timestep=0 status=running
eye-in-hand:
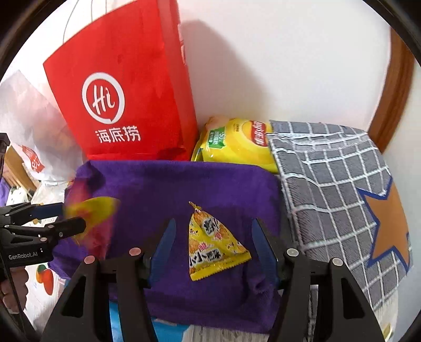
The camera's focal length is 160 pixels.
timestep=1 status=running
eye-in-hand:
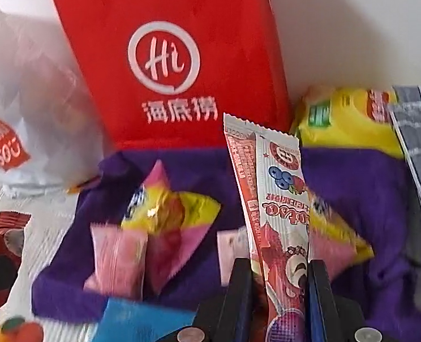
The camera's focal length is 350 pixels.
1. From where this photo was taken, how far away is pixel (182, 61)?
34.9 cm.
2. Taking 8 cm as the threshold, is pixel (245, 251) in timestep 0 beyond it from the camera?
Yep.
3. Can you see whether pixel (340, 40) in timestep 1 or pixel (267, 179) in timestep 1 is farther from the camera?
Pixel (340, 40) in timestep 1.
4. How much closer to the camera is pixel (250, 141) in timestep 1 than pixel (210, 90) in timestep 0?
13.5 cm.
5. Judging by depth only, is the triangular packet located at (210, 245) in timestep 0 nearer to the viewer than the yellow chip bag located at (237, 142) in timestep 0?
Yep.
